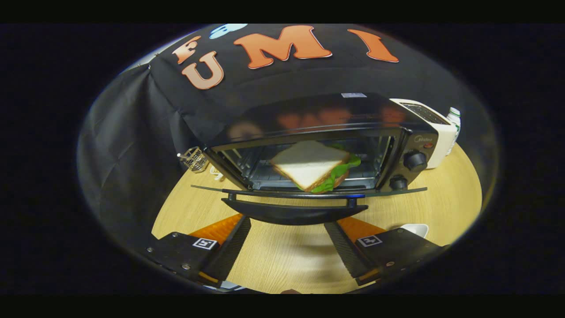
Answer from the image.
Q1. From the camera, how far is the black toaster oven at 326,117? No need to be exact.
A1. 18cm

Q2. Give the depth of the surface at 255,160 relative to the camera. No need to be exact.
A2. 33cm

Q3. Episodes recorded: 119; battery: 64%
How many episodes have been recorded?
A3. 119 episodes

Q4. Distance of the surface at 215,196 from the lens? No need to be exact.
A4. 40cm

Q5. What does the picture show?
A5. A two-fingered gripper faces a black toaster oven with a sandwich in it, on a light wooden table.

Q6. What depth does the camera see the surface at 268,237 at? No need to be exact.
A6. 26cm

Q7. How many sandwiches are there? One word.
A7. One

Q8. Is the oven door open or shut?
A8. Open

